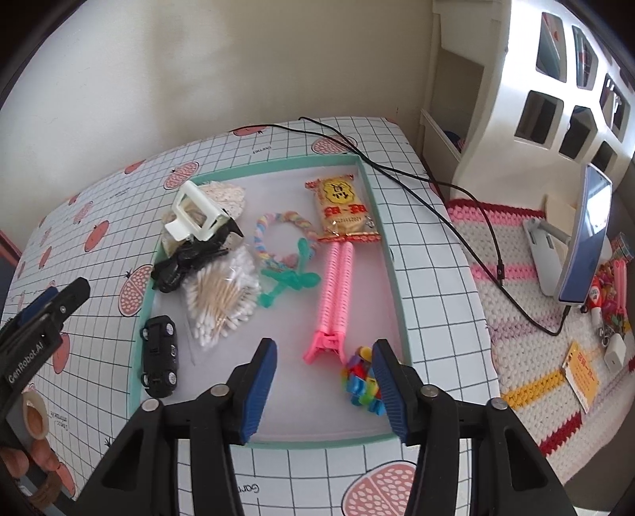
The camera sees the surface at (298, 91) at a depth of 38.7 centimeters.
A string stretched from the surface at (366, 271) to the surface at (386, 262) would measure 2.3 centimeters.
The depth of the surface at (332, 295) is 19.1 centimeters.
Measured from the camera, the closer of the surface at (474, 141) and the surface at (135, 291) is the surface at (474, 141).
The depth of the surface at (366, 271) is 22.4 centimeters.
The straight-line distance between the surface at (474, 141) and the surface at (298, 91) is 37.2 centimeters.
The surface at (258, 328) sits 20.3 centimeters from the camera.
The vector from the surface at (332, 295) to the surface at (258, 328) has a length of 7.1 centimeters.
